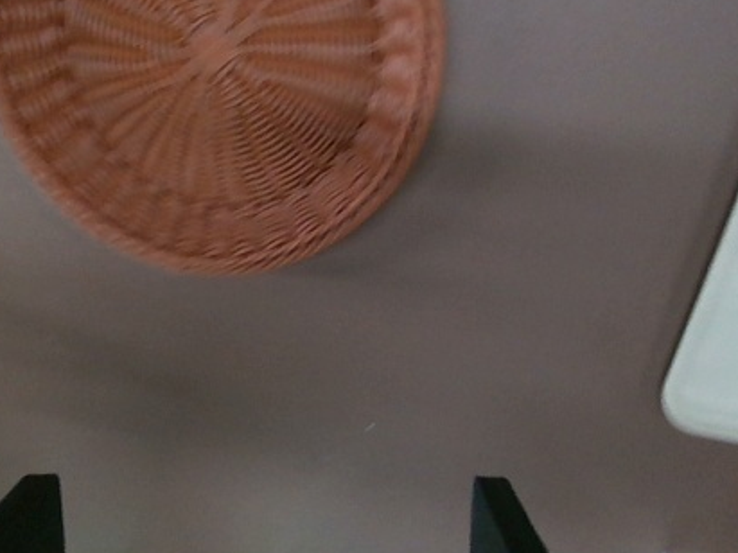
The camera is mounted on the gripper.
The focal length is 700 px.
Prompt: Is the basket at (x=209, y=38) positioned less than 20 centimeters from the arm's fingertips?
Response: no

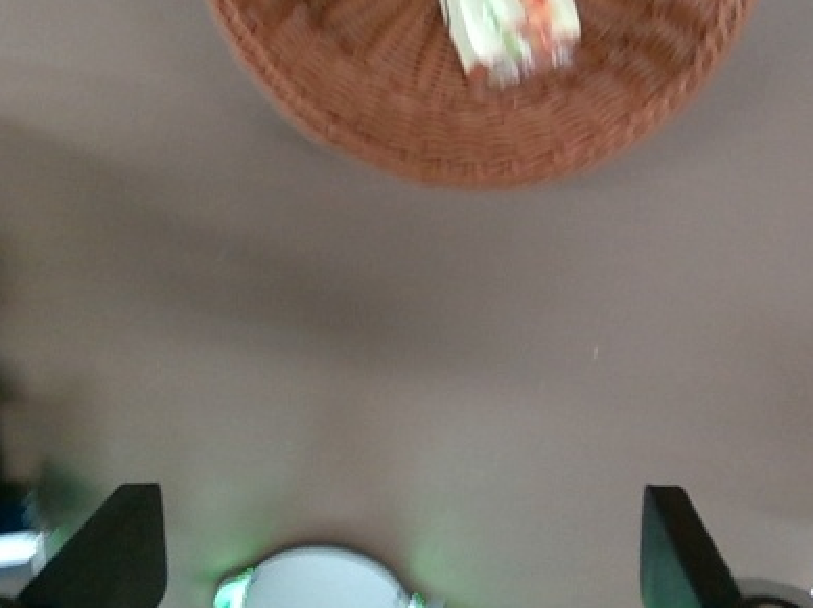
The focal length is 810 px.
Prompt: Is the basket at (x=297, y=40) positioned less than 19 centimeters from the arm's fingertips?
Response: no

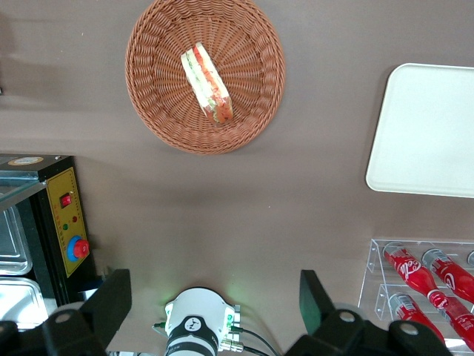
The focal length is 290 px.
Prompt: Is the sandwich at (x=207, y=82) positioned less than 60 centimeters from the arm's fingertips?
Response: yes

